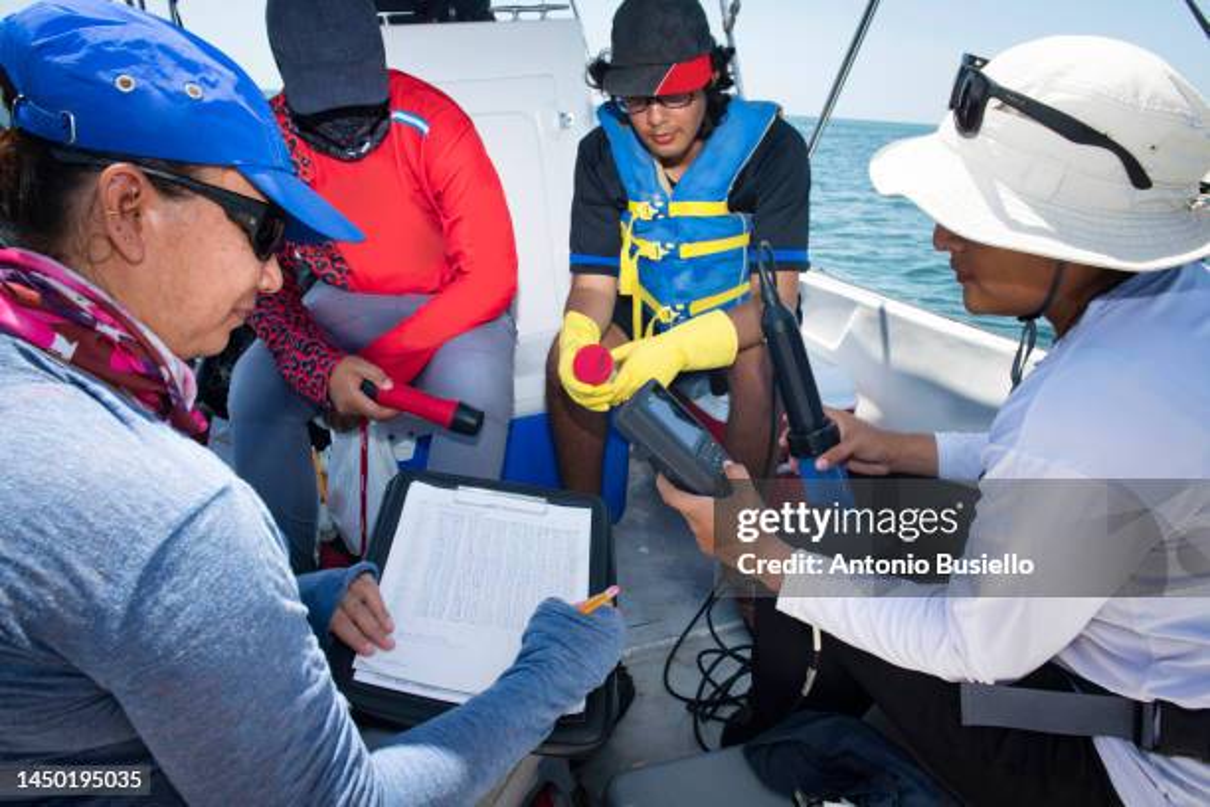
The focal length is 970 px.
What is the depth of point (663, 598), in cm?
163.7
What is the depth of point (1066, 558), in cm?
85.0
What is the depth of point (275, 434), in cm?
155.0
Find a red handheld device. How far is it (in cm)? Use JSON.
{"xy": [428, 408], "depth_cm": 137.8}
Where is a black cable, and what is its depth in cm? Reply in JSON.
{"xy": [708, 673], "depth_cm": 143.4}
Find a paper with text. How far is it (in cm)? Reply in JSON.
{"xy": [471, 586], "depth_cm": 102.7}
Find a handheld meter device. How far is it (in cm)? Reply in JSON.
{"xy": [675, 442], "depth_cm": 114.1}
